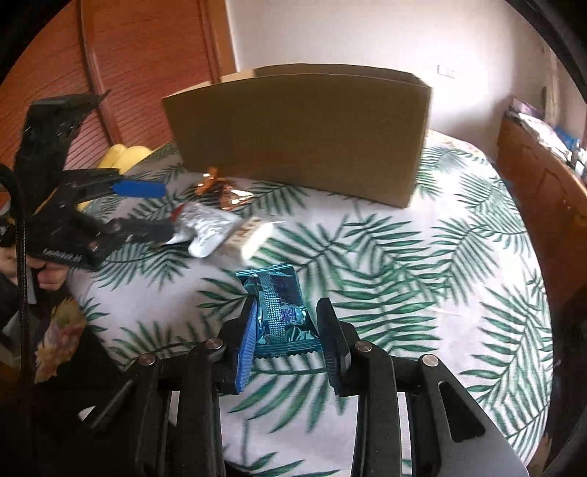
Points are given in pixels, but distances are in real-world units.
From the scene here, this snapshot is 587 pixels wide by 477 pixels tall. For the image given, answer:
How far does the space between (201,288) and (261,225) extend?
0.071m

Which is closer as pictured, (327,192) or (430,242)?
(430,242)

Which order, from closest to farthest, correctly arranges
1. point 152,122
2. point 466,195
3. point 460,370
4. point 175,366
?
point 175,366 < point 460,370 < point 466,195 < point 152,122

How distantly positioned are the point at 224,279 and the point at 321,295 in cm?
7.5

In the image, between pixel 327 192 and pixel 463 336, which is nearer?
pixel 463 336

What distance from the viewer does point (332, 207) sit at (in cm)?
21.7

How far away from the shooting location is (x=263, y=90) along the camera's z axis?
0.170m

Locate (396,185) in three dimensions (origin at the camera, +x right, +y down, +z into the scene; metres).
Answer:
(0.103, -0.055, 0.190)

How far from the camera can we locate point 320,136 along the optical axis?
18.8 cm

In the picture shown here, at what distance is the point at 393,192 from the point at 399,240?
0.164 ft

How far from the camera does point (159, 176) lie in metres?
0.321

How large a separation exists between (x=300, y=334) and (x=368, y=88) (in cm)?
17.7

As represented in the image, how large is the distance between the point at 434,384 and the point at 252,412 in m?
0.099

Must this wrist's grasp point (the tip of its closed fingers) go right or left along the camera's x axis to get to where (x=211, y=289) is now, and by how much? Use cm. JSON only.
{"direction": "left", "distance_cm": 6.0}

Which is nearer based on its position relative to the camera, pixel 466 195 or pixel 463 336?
pixel 463 336

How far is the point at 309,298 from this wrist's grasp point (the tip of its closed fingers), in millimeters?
28

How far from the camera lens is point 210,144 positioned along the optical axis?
0.811ft

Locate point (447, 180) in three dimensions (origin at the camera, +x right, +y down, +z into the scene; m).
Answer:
(0.214, -0.084, 0.238)

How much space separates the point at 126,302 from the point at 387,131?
10.57 inches

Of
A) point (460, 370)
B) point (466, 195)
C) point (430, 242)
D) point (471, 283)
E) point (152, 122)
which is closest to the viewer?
point (460, 370)

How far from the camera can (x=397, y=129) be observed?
0.496ft

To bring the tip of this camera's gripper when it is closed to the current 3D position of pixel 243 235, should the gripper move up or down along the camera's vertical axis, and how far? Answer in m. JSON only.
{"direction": "up", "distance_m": 0.043}

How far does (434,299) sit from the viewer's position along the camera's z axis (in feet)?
0.450

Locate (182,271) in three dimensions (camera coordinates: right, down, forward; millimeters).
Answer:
(-91, 24, 180)

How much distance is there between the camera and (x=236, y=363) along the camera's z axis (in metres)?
0.072

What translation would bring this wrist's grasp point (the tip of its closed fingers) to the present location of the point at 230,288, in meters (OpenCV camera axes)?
(-0.044, -0.002, 0.035)

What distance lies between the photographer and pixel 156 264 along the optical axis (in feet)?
0.621
